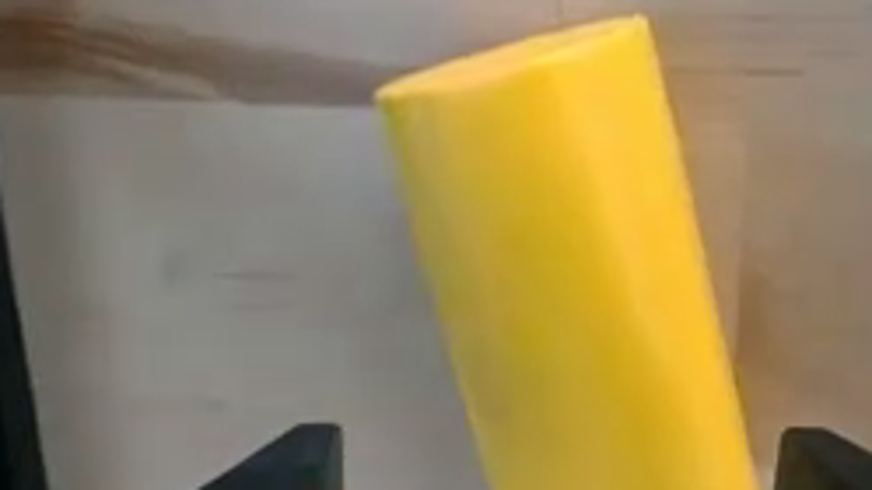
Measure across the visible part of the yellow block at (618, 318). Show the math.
Real span ≈ 2.9 cm
Edges: (453, 364), (710, 294)
Span in pixels = √((710 − 453)² + (364 − 294)²) = 266 px
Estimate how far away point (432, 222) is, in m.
0.120
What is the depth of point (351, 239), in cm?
15.0
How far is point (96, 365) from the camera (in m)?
0.170
